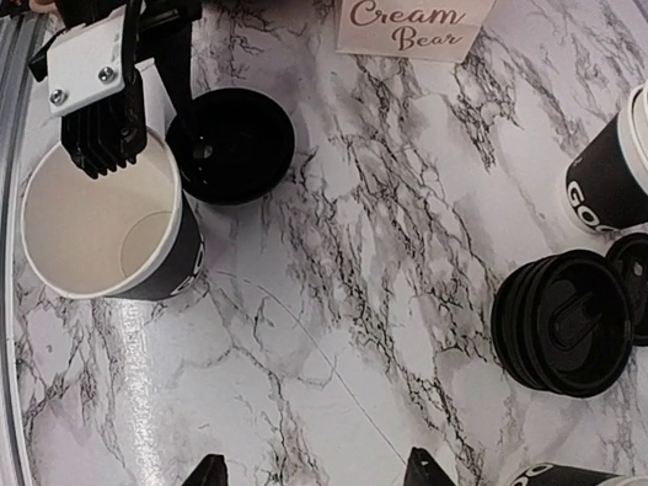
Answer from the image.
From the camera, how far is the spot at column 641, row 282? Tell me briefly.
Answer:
Approximately 286 mm.
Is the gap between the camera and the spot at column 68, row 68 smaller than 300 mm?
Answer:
yes
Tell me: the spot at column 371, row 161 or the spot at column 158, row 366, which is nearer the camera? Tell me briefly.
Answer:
The spot at column 158, row 366, it seems.
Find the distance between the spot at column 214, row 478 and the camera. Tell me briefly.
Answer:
About 79 mm from the camera.
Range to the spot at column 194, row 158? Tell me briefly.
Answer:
The camera is 291 mm from the spot at column 194, row 158.
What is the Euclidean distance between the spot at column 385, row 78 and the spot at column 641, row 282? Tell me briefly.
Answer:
274 mm or so.
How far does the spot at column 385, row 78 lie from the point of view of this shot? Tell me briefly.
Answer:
Its depth is about 327 mm.
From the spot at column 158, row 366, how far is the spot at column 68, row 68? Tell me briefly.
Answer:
About 194 mm.
